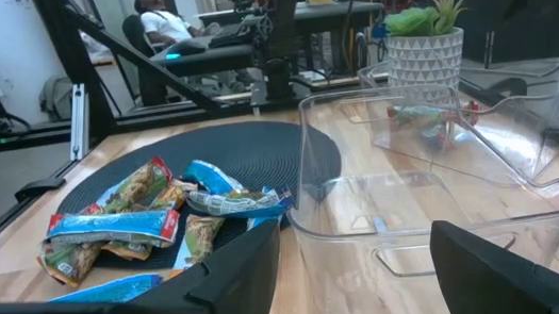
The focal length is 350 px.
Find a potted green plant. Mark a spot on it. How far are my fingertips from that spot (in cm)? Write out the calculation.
Where the fingertips would meet: at (356, 231), depth ≈ 10.9 cm
Potted green plant: at (425, 34), depth ≈ 61.4 cm
Forward = object depth − fingertip depth = 61.4 − 10.9 = 50.5 cm
Right of the fingertips ≈ 17.3 cm
Down from the fingertips ≈ -26.5 cm
Distance = √(forward² + right² + down²) = √(50.5² + 17.3² + (-26.5)²) = 59.6 cm
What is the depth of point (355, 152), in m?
0.498
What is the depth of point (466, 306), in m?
0.084
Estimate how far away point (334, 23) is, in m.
1.191
